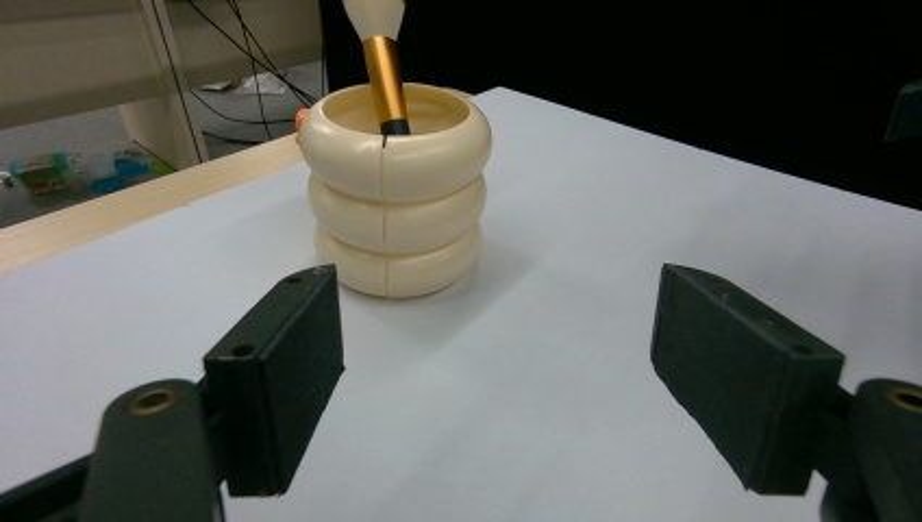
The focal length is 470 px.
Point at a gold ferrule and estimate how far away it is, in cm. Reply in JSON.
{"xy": [379, 48], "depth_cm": 26.3}
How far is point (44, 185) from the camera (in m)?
1.606
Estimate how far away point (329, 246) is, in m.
0.272
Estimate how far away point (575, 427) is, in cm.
22.0
